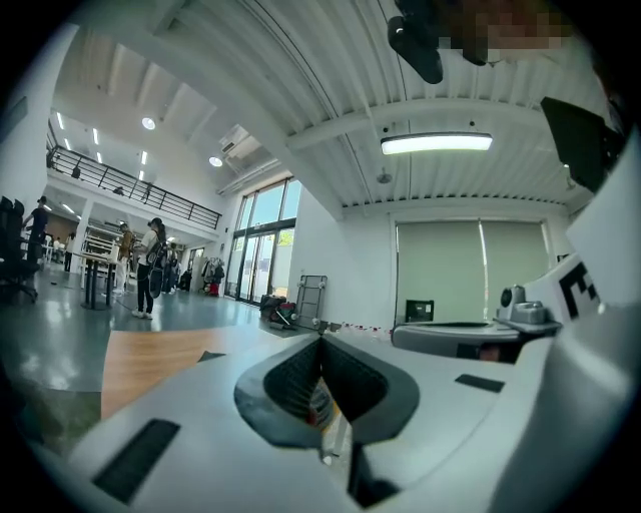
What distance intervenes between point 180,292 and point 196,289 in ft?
2.78

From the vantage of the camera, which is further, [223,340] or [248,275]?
[248,275]

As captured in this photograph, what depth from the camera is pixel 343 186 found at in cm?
253.2

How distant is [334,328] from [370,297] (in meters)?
0.92

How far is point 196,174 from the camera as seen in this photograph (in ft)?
15.81

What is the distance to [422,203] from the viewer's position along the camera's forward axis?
2485mm

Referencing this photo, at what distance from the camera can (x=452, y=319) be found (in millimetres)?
2135

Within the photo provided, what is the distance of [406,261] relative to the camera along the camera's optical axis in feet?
8.97

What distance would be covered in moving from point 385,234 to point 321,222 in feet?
4.98

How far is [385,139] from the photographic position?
1.21m

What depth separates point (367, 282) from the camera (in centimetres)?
280.7

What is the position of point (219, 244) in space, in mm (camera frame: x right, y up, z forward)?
(-4169, 565, 5714)

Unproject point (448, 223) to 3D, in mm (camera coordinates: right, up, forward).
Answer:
(2612, 695, 2463)

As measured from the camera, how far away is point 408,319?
1.89 meters

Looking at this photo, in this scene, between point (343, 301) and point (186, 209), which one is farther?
point (186, 209)

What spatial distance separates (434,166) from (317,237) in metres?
2.65

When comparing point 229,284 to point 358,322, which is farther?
point 229,284

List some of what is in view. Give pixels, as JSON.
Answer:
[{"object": "table", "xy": [151, 357]}]
